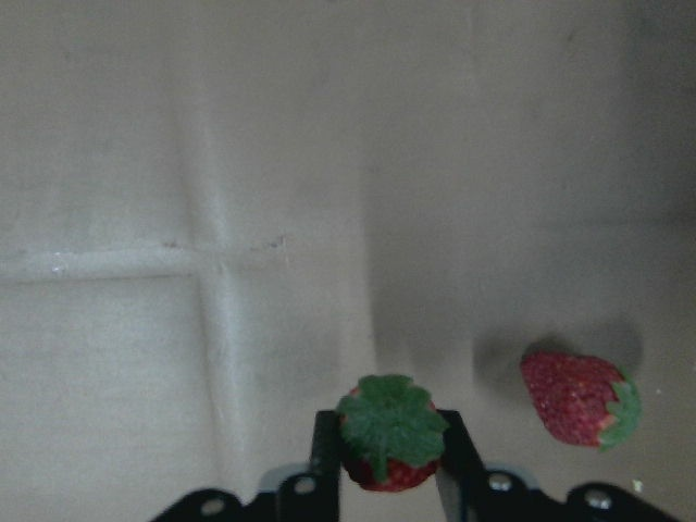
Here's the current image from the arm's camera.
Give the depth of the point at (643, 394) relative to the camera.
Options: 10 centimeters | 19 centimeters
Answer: 19 centimeters
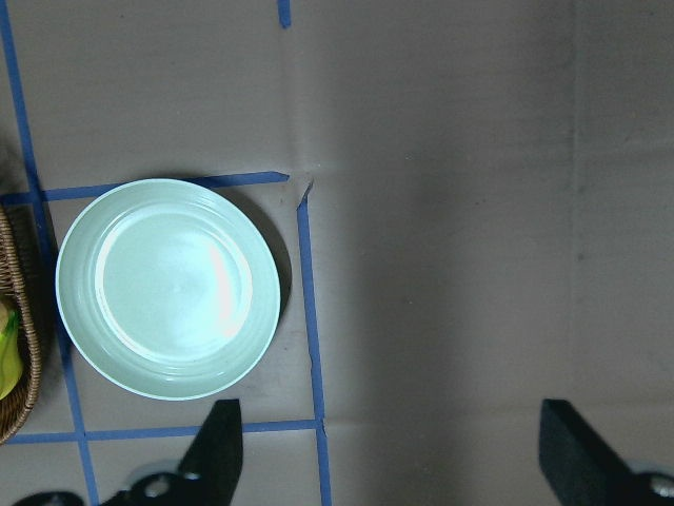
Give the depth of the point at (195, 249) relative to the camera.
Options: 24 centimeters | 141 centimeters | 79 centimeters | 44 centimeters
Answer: 44 centimeters
